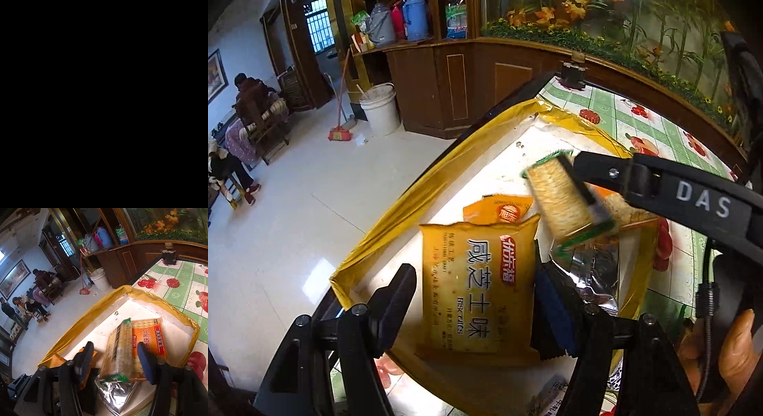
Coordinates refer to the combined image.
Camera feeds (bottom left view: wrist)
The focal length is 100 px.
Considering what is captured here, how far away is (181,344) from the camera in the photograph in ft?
0.396

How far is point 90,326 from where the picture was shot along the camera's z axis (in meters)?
0.216

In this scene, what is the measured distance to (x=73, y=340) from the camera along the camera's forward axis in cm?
20.5

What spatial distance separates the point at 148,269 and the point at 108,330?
0.276 meters

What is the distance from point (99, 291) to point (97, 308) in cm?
176.4

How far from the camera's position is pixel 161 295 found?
0.216 meters

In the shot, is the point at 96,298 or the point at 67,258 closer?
the point at 96,298

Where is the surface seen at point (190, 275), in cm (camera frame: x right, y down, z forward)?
(27.6, -12.8, 21.2)

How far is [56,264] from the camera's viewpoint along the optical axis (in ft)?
12.092

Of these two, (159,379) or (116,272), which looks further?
(116,272)

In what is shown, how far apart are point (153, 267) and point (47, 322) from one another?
2552 mm

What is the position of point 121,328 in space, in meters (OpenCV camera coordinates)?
(0.028, 0.027, 0.160)

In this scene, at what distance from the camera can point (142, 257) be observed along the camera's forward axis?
102.1cm

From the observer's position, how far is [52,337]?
1646 millimetres

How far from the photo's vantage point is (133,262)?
1158 millimetres

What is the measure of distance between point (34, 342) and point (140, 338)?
265.8 cm

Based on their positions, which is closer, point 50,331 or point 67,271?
point 50,331
